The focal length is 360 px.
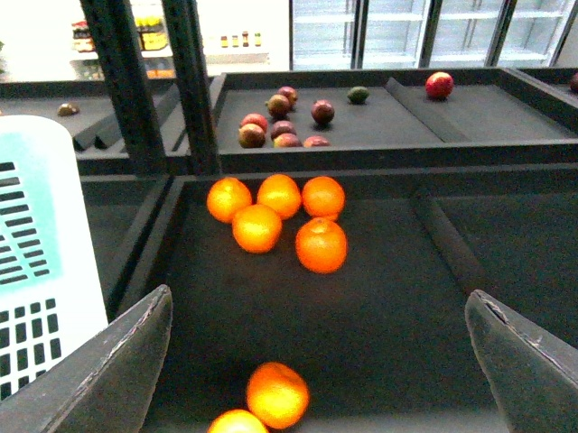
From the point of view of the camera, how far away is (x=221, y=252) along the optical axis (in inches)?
28.16

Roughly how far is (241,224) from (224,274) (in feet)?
0.326

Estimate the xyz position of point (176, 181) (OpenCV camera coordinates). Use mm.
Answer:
(-256, -89, 817)

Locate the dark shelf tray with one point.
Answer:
(406, 298)

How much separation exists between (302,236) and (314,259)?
0.159 ft

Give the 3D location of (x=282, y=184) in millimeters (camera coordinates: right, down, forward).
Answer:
(-15, -76, 752)

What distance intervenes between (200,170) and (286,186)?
18.4cm

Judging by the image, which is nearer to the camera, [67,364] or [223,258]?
[67,364]

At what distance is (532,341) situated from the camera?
77 mm

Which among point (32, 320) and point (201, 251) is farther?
point (201, 251)

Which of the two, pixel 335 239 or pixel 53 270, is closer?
pixel 53 270

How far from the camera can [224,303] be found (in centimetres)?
61.2

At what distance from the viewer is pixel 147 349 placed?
85 millimetres

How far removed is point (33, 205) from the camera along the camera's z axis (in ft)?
1.005

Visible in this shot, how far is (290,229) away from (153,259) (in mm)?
283

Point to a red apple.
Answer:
(439, 84)

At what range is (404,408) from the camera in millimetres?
458

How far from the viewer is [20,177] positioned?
0.966 ft

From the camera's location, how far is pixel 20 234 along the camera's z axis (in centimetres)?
32.1
